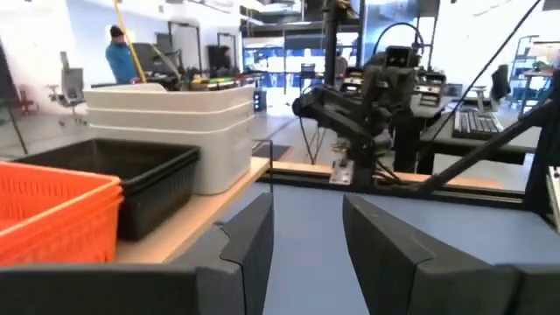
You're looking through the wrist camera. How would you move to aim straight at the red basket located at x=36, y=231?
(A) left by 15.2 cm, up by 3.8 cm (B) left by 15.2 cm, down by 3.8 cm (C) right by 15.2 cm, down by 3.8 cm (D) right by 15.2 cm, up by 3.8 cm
B
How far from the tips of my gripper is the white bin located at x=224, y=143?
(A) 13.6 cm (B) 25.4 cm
B
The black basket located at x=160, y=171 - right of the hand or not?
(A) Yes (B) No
B
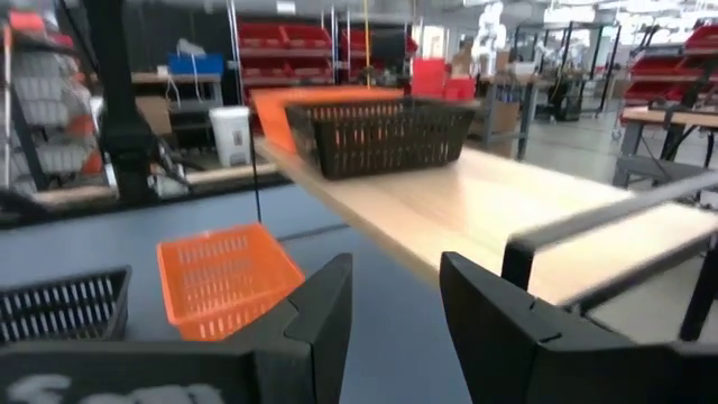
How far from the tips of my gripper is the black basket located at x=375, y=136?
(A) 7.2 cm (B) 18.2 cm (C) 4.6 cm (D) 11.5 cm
B
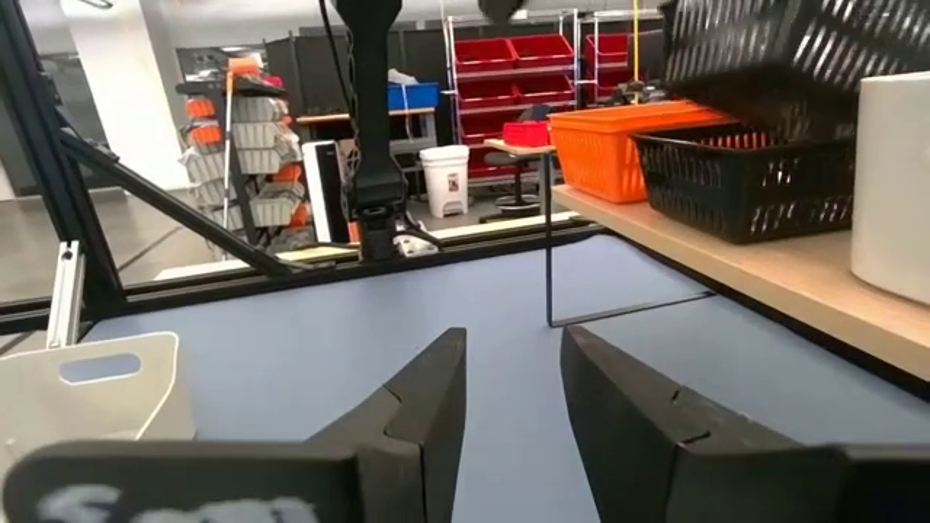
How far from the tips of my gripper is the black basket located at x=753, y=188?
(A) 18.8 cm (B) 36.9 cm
A
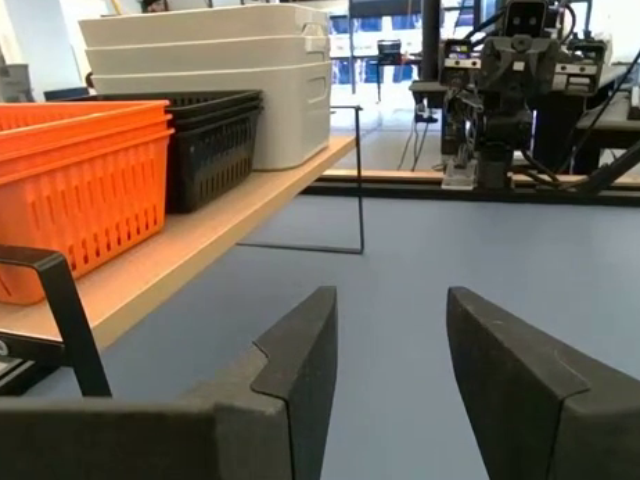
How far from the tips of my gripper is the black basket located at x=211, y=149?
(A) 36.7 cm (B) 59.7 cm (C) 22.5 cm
C
